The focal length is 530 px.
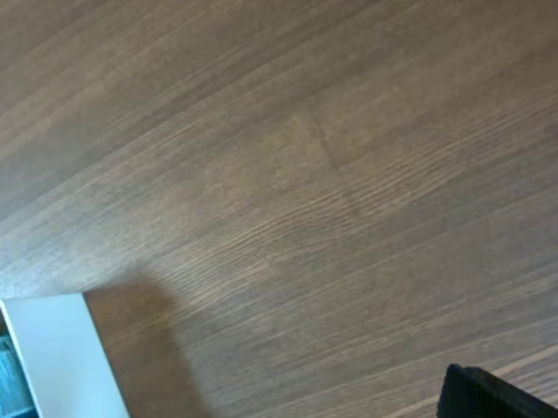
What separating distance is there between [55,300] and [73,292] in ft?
0.10

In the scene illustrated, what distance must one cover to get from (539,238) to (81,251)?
0.34 metres

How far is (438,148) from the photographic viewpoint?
0.38 m

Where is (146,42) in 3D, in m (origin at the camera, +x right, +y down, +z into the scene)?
(-0.113, -0.142, 0.435)

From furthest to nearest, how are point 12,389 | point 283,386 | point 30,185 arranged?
point 30,185
point 283,386
point 12,389

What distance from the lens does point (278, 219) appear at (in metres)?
0.40

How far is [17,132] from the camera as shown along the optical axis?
1.484 ft

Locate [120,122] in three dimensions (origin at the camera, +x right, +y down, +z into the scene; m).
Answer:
(-0.135, -0.074, 0.433)

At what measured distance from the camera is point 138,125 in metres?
0.43

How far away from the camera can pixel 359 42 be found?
40.1cm

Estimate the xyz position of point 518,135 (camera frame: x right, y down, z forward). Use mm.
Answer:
(157, -50, 375)

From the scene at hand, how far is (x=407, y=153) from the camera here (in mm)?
386

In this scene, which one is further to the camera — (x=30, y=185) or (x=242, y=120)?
(x=30, y=185)

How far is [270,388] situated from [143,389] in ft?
0.33

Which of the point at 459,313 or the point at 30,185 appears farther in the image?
the point at 30,185

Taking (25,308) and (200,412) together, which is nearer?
(25,308)

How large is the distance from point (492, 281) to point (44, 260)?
0.35 m

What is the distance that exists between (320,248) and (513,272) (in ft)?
0.41

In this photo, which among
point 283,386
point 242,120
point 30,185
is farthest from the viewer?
point 30,185

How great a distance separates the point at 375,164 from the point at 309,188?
0.05 metres

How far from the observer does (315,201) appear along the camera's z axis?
1.297 feet

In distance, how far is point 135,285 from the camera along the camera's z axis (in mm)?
415

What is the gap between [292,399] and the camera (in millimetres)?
384
